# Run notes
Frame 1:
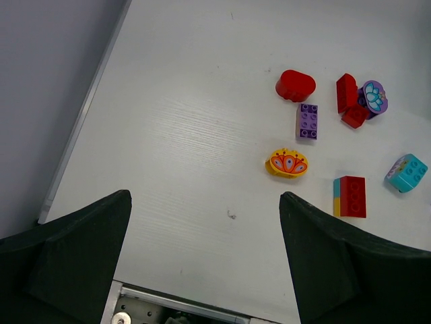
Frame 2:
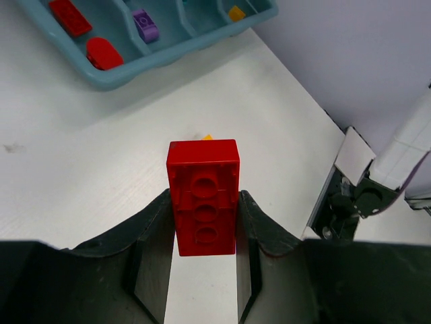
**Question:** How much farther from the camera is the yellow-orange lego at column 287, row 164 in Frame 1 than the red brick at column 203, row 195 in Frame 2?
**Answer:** 299 mm

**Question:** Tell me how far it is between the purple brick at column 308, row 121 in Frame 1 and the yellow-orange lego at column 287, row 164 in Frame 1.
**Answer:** about 90 mm

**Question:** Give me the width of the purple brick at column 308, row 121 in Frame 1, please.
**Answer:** about 35 mm

